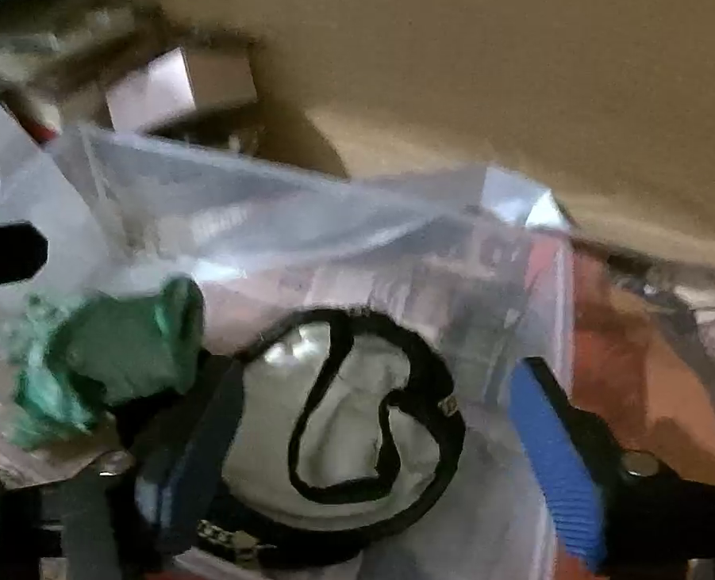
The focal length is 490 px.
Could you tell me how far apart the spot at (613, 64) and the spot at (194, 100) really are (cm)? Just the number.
23.0

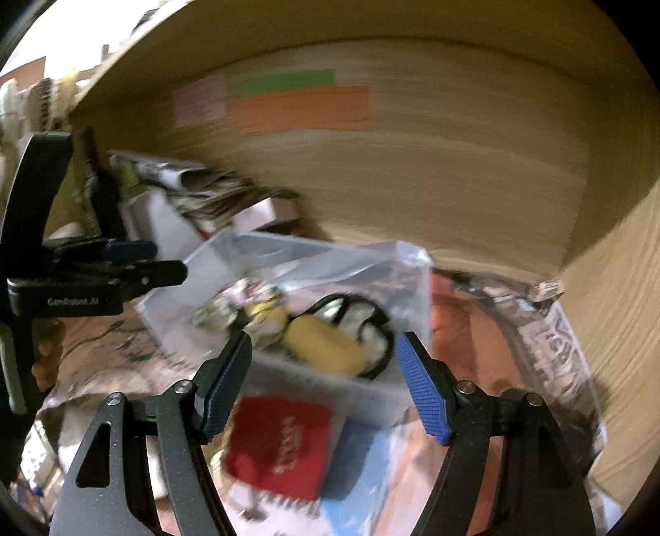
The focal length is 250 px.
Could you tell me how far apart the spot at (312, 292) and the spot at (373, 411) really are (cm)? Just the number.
18.6

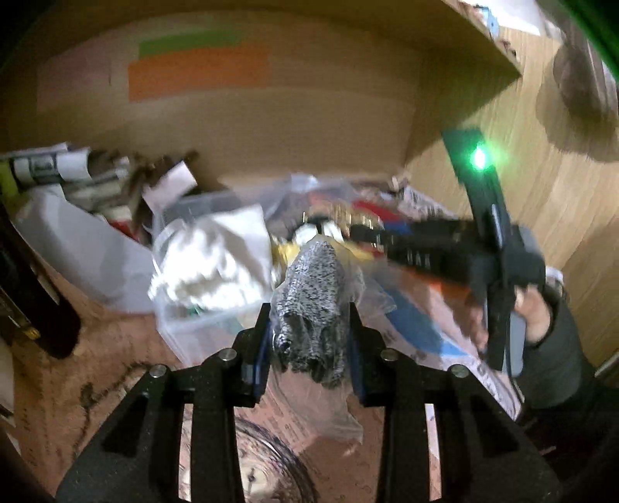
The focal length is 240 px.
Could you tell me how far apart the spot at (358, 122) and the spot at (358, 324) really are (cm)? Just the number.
39.4

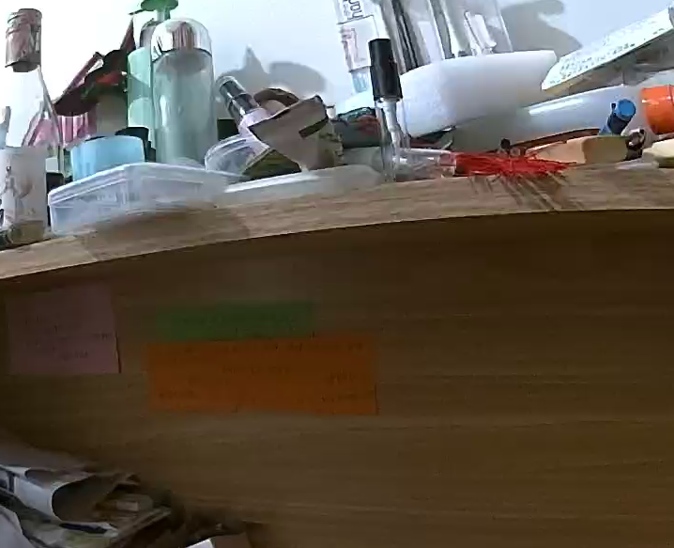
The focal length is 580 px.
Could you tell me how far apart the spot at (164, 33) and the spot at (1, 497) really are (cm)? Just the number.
38.5

